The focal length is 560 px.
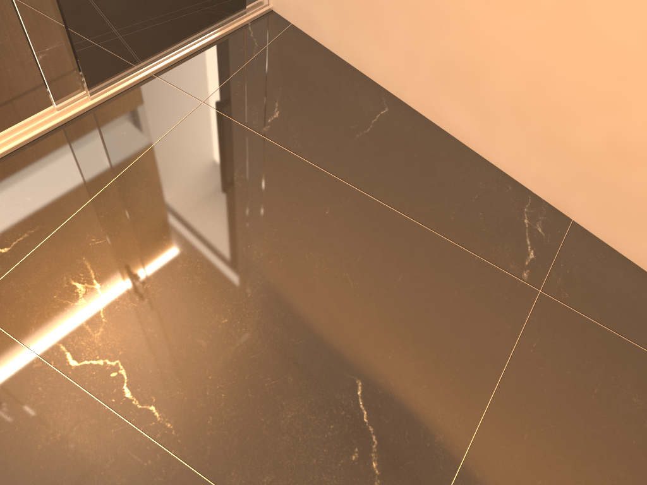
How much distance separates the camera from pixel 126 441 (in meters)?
1.39

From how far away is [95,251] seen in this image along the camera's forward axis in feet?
5.47

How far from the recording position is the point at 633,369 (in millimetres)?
1651

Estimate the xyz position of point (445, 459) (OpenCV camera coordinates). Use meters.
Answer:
(0.32, 0.56, 1.45)

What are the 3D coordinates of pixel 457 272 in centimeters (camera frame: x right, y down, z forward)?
(42, 9, 177)

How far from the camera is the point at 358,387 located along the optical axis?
5.02 ft

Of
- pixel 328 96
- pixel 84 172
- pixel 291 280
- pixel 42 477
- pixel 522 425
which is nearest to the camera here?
pixel 42 477

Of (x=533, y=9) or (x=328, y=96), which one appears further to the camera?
(x=328, y=96)

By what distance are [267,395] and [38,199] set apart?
3.11 ft

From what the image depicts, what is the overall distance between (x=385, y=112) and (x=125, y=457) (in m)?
1.45

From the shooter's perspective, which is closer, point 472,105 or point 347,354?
point 347,354

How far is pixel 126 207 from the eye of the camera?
1.76m

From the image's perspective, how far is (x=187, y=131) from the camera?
1955 millimetres

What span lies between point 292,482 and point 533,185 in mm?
1273

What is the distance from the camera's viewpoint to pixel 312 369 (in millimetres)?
1545

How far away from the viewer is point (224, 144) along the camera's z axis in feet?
6.37

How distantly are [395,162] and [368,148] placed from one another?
0.37 ft

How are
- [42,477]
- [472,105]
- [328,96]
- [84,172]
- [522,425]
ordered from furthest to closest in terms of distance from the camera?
[328,96] > [472,105] > [84,172] > [522,425] > [42,477]

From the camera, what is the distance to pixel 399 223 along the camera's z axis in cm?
184

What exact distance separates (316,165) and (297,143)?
4.7 inches

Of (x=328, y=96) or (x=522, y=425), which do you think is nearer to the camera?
(x=522, y=425)

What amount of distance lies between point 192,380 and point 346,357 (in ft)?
1.39

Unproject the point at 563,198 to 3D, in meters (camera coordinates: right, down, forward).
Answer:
(0.82, -0.15, 1.90)
